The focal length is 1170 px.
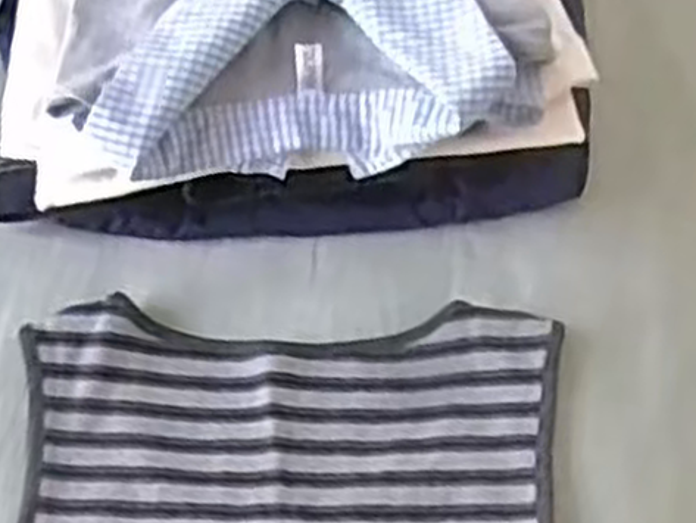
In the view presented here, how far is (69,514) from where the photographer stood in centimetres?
56.3

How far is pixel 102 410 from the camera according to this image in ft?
1.95

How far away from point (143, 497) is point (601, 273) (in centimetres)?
26.6

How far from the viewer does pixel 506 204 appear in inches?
25.60

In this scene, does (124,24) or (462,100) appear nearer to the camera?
(462,100)

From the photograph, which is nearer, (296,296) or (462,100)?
(462,100)

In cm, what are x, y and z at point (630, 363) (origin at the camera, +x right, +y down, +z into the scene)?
(14.6, 5.2, 60.7)

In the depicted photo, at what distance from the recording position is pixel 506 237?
0.65m

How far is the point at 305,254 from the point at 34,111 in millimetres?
167

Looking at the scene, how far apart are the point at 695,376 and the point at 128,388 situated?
0.962 feet

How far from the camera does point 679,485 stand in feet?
1.88

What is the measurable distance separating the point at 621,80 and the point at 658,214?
0.09 meters

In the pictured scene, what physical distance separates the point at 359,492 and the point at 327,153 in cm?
17.6

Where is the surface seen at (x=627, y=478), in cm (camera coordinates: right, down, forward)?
(13.5, 10.5, 57.0)

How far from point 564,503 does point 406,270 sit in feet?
0.50

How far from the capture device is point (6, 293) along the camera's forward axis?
629 mm

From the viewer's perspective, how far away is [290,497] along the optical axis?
56.5cm

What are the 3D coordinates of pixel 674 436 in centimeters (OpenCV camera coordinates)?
(16.4, 8.8, 59.0)

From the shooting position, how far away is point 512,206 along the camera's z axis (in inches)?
25.63

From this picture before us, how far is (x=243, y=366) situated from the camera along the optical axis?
604 millimetres
